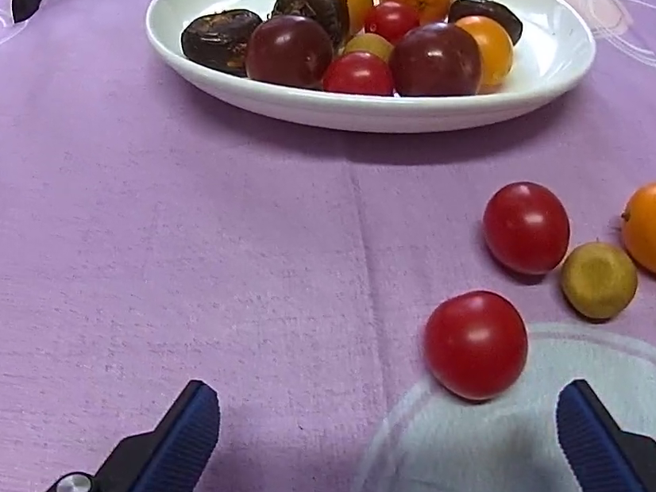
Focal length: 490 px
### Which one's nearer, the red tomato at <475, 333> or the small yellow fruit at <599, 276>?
red tomato

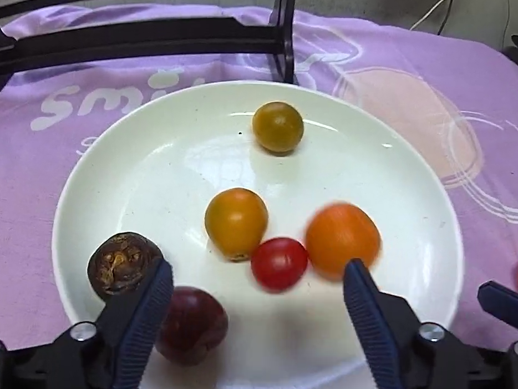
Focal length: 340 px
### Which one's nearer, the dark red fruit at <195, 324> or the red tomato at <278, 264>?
dark red fruit

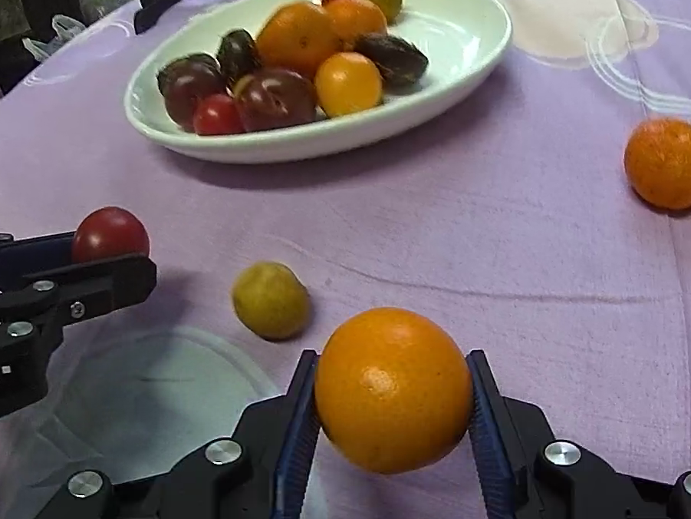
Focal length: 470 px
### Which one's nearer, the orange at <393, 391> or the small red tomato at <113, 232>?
orange

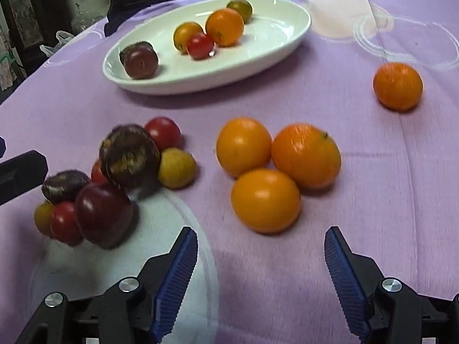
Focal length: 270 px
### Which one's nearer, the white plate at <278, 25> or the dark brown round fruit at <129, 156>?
dark brown round fruit

